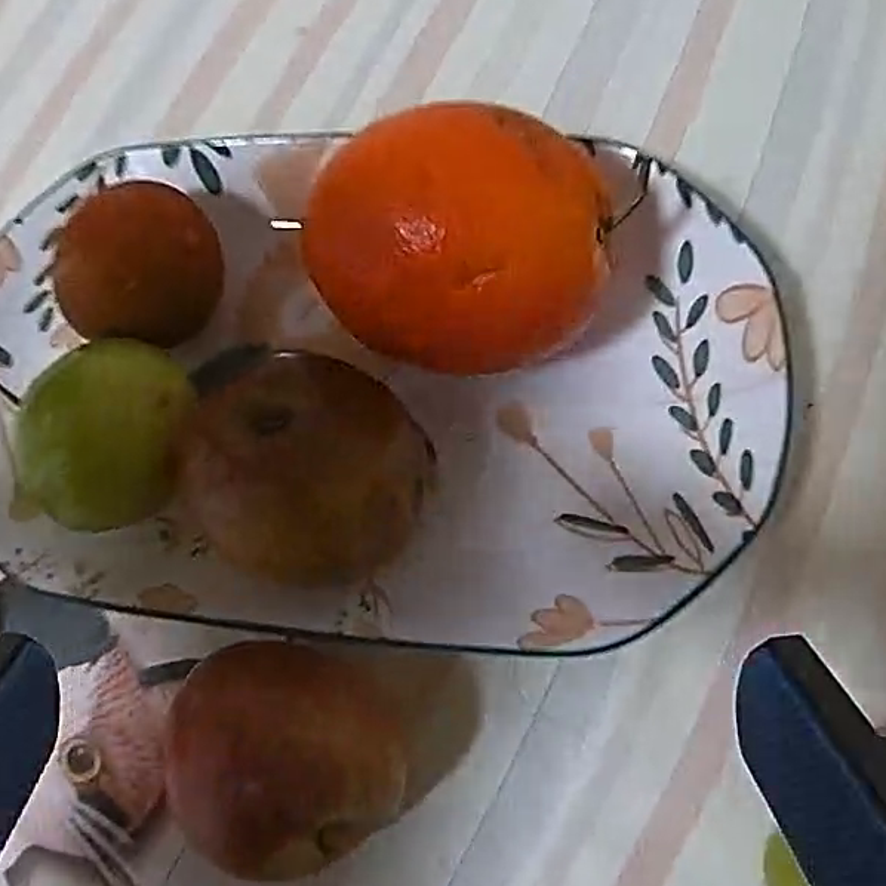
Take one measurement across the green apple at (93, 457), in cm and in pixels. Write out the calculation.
Real span ≈ 5.8 cm
Edges: (78, 531), (119, 339)
Apparent span = √((119 − 78)² + (531 − 339)²) = 196 px
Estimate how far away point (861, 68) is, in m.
0.30
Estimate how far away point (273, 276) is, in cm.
30.7
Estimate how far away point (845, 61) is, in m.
0.30
